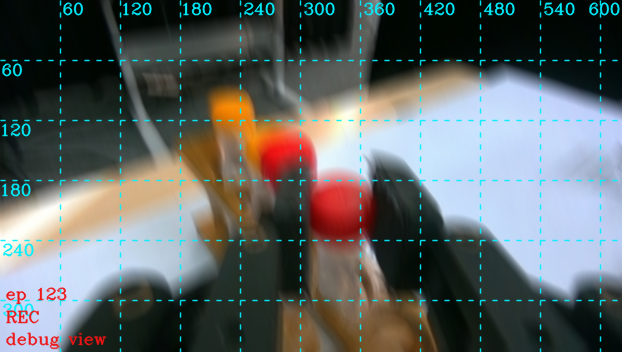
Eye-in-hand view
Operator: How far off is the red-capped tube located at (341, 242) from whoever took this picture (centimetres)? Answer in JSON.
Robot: {"result_cm": 8.7}
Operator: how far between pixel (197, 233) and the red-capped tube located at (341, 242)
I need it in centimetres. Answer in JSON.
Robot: {"result_cm": 19.6}
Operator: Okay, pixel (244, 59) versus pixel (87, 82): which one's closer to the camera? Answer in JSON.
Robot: {"result": "pixel (87, 82)"}
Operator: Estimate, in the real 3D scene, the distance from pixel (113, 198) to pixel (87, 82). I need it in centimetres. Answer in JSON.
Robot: {"result_cm": 180.7}
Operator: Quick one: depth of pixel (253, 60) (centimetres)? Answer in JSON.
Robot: {"result_cm": 218.0}
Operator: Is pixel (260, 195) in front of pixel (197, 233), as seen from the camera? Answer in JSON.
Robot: {"result": true}
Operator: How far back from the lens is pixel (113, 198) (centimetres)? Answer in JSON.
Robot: {"result_cm": 30.2}
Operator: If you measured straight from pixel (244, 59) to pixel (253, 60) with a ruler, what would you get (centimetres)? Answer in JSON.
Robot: {"result_cm": 7.2}
